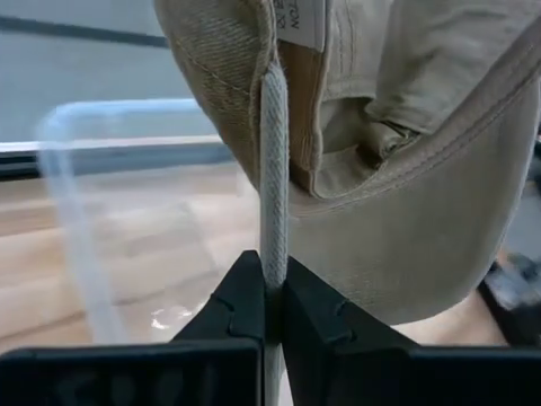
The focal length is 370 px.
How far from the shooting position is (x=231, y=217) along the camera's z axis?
43.5 cm

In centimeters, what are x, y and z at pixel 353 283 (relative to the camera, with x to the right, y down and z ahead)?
(4.2, 4.1, 19.0)

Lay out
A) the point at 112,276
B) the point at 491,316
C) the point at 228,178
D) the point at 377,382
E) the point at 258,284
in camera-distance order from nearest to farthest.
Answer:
1. the point at 377,382
2. the point at 258,284
3. the point at 112,276
4. the point at 228,178
5. the point at 491,316

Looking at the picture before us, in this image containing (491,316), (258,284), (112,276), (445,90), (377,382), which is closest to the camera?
(377,382)

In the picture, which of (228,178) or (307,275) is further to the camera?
(228,178)

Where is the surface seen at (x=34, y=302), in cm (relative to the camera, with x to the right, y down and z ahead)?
(-19.7, 8.3, 28.5)

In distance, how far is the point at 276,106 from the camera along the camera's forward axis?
8.2 centimetres

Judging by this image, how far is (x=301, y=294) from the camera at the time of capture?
0.079m

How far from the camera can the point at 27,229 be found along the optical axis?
30.5cm

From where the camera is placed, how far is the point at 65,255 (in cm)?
31.4

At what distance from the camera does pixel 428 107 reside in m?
0.160

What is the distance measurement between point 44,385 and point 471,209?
0.192m

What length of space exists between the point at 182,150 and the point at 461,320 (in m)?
0.495

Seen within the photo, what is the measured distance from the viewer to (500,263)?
70.1cm

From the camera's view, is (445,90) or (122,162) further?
(122,162)

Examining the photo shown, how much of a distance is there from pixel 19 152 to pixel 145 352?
36.7 centimetres

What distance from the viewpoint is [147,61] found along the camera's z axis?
5.178 feet

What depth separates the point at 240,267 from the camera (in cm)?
9.5

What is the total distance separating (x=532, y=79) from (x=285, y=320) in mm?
152

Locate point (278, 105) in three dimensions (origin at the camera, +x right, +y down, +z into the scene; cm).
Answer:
(0.2, -2.2, 8.2)

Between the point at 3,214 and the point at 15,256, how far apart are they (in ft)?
0.131

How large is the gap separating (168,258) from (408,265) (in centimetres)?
24.8
